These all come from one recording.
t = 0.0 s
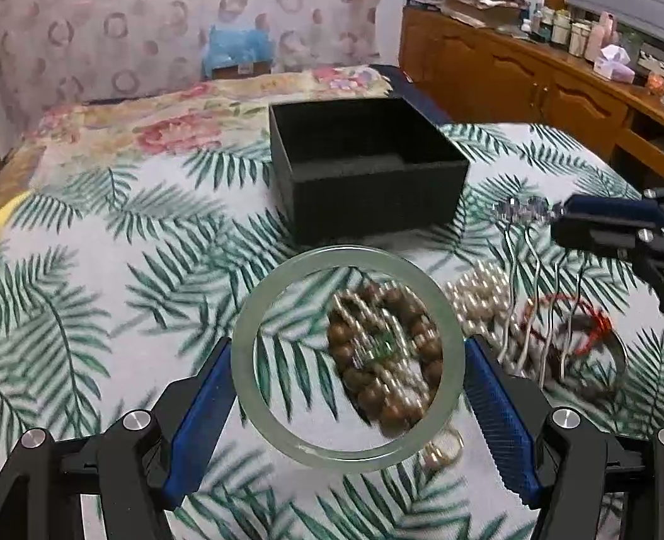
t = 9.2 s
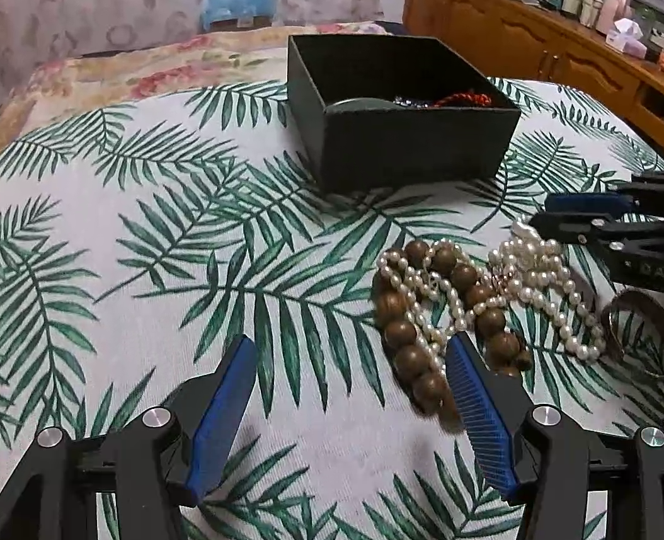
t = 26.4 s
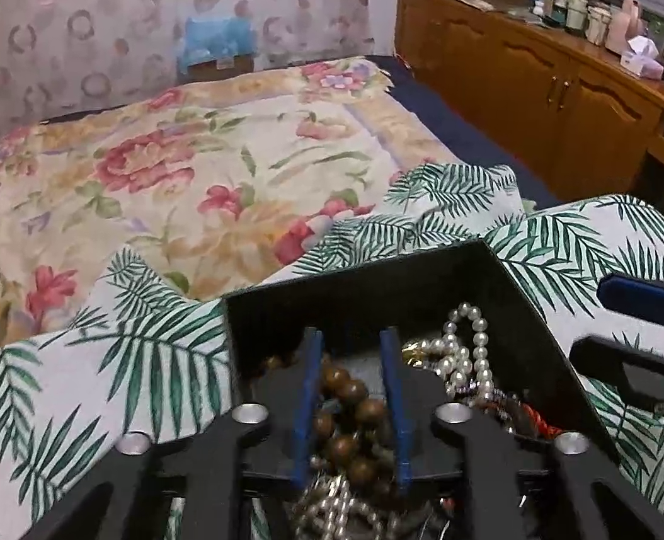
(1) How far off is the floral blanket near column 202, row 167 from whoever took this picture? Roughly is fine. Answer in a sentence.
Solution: Its depth is about 817 mm.
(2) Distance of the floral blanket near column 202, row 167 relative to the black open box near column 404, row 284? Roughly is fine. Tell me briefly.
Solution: Around 751 mm.
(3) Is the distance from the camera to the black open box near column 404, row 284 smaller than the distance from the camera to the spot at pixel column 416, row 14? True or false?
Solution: true
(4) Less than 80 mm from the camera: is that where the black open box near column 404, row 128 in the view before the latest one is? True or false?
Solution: false
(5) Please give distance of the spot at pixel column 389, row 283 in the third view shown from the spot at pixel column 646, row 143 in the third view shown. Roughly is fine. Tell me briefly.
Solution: Best guess: 1187 mm.
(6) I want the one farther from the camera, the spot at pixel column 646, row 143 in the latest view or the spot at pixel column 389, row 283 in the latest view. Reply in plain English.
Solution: Probably the spot at pixel column 646, row 143 in the latest view.
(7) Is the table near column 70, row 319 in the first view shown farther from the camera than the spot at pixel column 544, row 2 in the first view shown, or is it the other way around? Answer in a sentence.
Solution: I'd go with the spot at pixel column 544, row 2 in the first view shown.
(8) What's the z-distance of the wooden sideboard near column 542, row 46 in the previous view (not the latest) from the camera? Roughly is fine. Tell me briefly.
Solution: Looks like 1169 mm.
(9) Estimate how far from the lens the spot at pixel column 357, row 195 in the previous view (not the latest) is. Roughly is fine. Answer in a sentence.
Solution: It's 229 mm away.
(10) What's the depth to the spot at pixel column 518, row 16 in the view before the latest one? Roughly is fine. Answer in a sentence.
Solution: It's 1210 mm away.
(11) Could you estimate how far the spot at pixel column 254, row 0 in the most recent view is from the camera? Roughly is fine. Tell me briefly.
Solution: 1509 mm.
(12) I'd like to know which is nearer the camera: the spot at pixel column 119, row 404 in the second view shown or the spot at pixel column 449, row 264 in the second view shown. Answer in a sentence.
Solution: The spot at pixel column 119, row 404 in the second view shown is the nearer one.
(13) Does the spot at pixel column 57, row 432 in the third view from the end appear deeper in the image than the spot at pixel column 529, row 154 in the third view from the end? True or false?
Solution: false
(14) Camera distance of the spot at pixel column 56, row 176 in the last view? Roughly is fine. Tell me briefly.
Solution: Depth: 814 mm.
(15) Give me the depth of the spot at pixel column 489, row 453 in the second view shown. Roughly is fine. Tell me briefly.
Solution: 76 mm, roughly.
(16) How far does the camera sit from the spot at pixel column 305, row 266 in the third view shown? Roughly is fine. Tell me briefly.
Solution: 602 mm, roughly.
